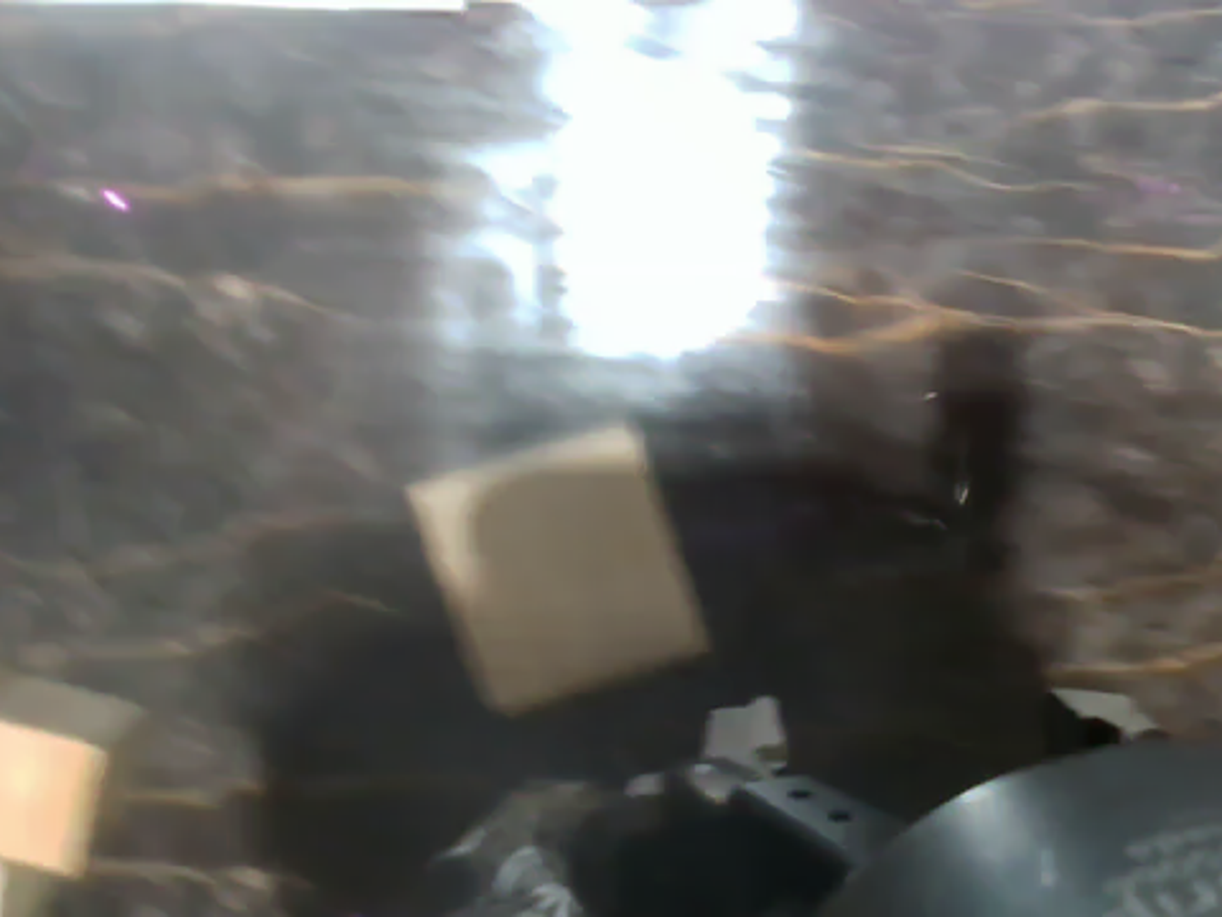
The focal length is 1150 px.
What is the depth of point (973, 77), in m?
0.272
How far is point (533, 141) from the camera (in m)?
0.267
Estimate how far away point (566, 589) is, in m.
0.277
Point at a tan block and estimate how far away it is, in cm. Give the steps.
Position in the image: (551, 546)
Edges: (522, 454), (596, 685)
Span in pixels = √((596 − 522)² + (685 − 454)²) = 243 px
Real span ≈ 5.9 cm
Depth = focal length × real span ÷ span in pixels = 1150 × 5.9 ÷ 243 = 27.9 cm
